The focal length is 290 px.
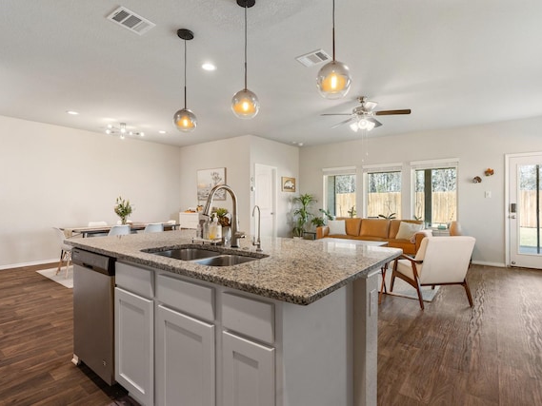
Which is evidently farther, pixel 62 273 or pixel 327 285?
pixel 62 273

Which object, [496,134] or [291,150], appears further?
[291,150]

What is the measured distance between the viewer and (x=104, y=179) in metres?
6.40

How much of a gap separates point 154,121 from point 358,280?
5150 mm

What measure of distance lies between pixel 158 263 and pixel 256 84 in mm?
2967

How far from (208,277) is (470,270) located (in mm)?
5663

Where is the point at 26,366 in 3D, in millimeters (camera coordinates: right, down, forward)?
(-1806, 1208, 2131)

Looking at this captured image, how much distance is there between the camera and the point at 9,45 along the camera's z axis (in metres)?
2.80

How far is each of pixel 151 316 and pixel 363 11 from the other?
265 cm

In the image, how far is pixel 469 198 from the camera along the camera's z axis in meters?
5.84

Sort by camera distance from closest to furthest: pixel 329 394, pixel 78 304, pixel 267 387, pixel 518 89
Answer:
pixel 267 387
pixel 329 394
pixel 78 304
pixel 518 89

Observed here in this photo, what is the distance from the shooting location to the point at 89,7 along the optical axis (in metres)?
2.27

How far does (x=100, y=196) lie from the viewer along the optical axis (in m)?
6.34

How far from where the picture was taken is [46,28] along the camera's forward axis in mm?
2529

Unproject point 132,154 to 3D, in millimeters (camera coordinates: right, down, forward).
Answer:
(-3310, -1164, 6922)

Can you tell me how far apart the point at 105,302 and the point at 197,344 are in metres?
0.90

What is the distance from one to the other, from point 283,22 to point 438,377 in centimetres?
295

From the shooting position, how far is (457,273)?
10.7 ft

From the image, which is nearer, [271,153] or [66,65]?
[66,65]

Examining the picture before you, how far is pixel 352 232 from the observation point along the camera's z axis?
6606mm

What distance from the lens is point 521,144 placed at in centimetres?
532

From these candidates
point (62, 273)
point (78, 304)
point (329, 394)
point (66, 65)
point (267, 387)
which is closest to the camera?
point (267, 387)

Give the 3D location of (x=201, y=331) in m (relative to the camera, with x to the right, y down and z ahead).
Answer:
(-0.31, 0.57, 1.27)
